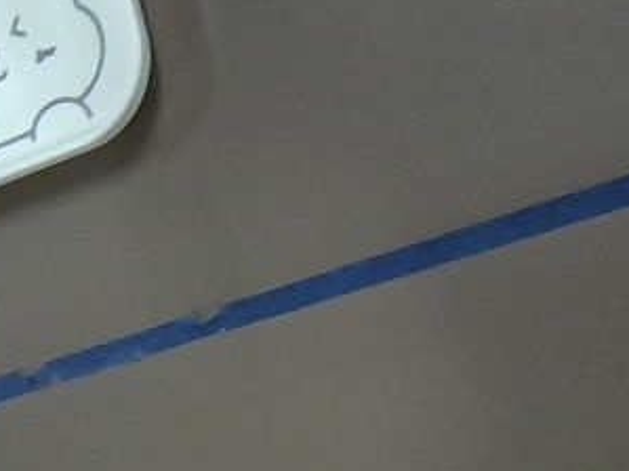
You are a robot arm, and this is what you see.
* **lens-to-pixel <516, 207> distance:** 32.2 centimetres
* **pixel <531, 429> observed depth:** 31.5 centimetres
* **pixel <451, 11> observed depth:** 33.5 centimetres
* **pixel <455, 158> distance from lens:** 33.1 centimetres
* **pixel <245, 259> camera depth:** 36.0 centimetres
